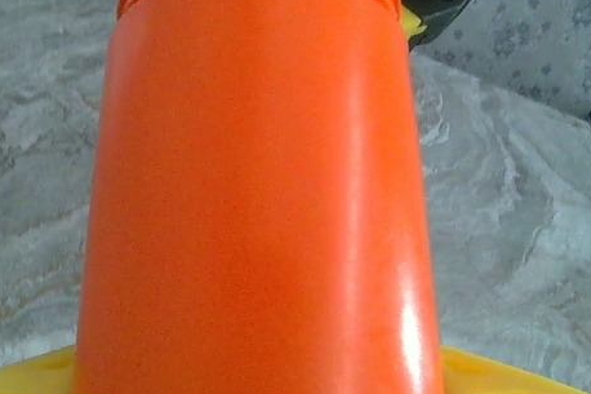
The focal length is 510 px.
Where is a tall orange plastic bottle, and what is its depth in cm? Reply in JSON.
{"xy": [260, 340], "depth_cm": 5.4}
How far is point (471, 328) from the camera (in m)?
0.308
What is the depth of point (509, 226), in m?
0.393
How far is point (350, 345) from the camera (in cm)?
5.6
